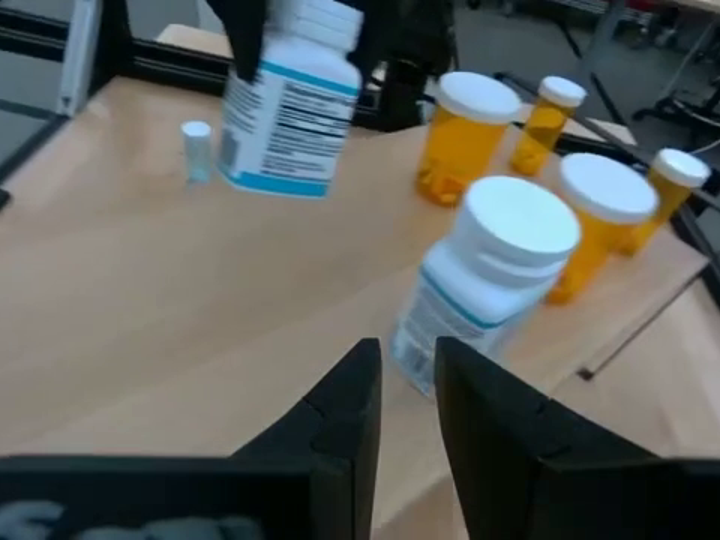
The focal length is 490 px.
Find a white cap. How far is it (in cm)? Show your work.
Position in the image: (605, 188)
Opposite edges: (559, 165), (653, 212)
Span in the image = √((653 − 559)² + (212 − 165)²) = 105 px
True span ≈ 4.4 cm
Distance = focal length × true span / span in the image = 490 × 4.4 / 105 = 20.5 cm
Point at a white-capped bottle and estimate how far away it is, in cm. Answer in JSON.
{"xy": [492, 267], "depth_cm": 15.4}
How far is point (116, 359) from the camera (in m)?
0.185
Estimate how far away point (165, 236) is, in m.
0.234
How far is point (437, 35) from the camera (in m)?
0.539
